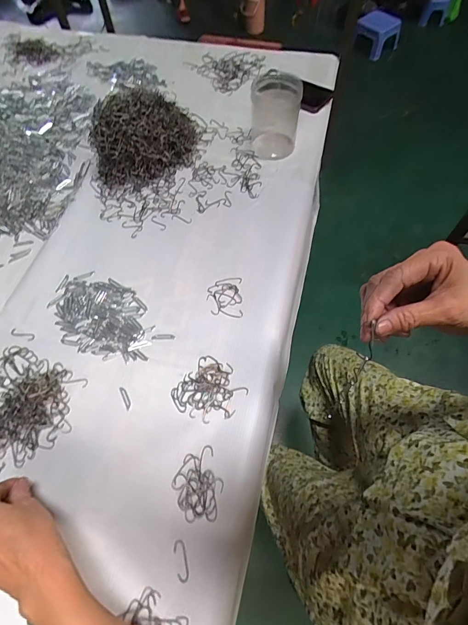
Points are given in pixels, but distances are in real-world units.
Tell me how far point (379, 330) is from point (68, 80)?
91.8 centimetres

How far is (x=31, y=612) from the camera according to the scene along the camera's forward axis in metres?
0.28

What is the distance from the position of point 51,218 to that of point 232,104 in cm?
47.8

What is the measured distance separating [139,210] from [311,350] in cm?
91.8

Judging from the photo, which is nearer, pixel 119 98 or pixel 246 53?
pixel 119 98

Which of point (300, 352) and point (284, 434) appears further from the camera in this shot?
point (300, 352)

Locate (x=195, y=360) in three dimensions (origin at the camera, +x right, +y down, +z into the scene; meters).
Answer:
(-0.054, 0.066, 0.488)

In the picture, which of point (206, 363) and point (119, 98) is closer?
point (206, 363)

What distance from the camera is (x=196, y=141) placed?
0.69 m

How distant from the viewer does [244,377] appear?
1.542 ft

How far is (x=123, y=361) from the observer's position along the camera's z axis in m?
0.49

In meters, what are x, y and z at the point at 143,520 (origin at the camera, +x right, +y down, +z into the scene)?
(-0.101, 0.233, 0.397)

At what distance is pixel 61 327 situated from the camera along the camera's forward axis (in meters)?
0.52

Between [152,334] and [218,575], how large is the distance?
0.30 m

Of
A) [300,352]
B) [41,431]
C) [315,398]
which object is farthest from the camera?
[300,352]

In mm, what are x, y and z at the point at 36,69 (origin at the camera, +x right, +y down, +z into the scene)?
(-472, -580, 845)

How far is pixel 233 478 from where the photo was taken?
41.5 centimetres

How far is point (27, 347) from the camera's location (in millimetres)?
506

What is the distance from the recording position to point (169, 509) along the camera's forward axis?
1.320ft

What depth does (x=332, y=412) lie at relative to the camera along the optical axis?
2.533ft

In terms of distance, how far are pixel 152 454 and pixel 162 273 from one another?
0.884 ft

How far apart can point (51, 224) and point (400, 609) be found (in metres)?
0.70

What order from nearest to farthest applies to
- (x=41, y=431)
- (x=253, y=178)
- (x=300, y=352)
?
1. (x=41, y=431)
2. (x=253, y=178)
3. (x=300, y=352)
